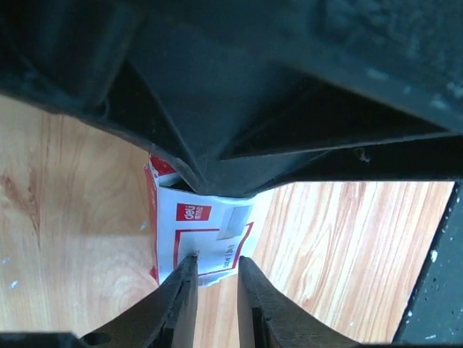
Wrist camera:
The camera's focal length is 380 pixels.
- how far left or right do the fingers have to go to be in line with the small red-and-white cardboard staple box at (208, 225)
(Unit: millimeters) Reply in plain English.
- To line the gripper up with the small red-and-white cardboard staple box at (208, 225), it needs to move 2 mm to the left.
